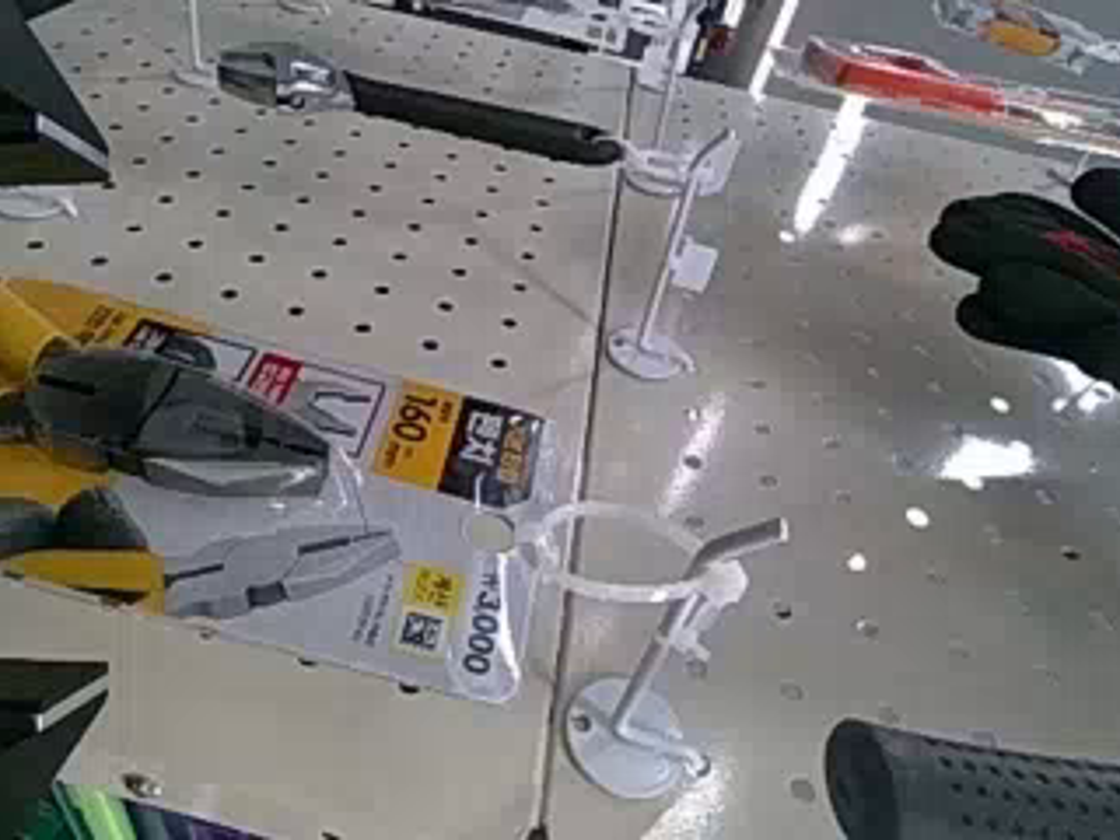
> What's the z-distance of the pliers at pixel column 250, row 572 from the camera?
139 mm
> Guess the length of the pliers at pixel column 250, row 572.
42 mm
